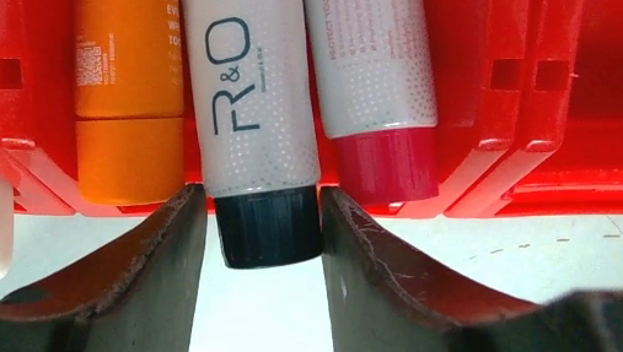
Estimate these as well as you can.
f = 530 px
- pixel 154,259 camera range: 9 cm
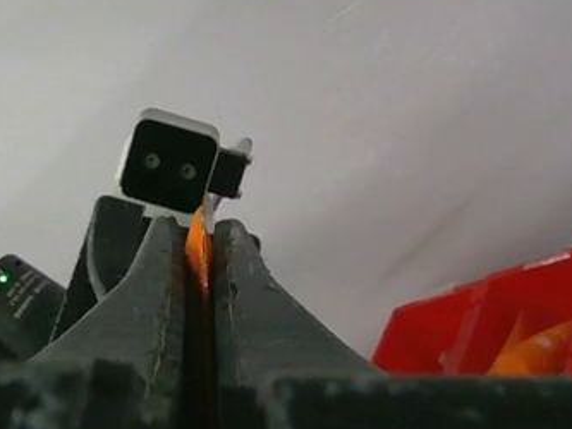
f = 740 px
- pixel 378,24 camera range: 77 cm
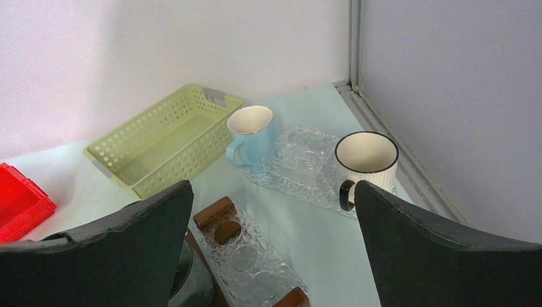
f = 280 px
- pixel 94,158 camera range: 53 cm
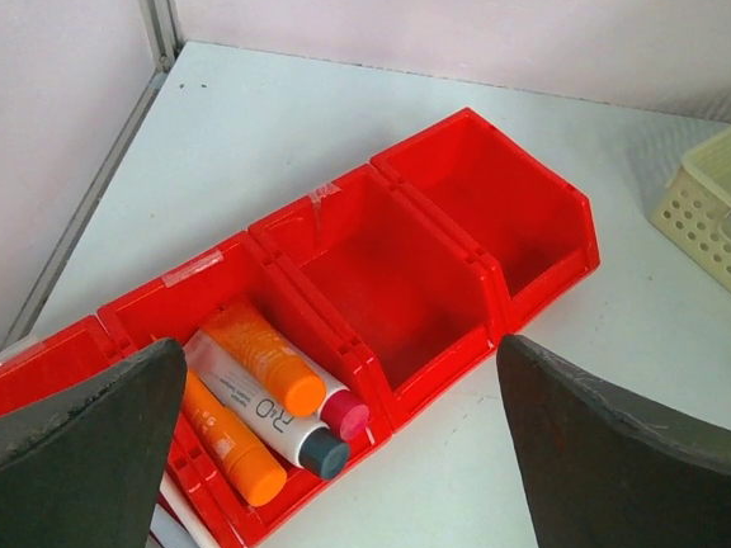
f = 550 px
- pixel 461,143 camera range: 52 cm
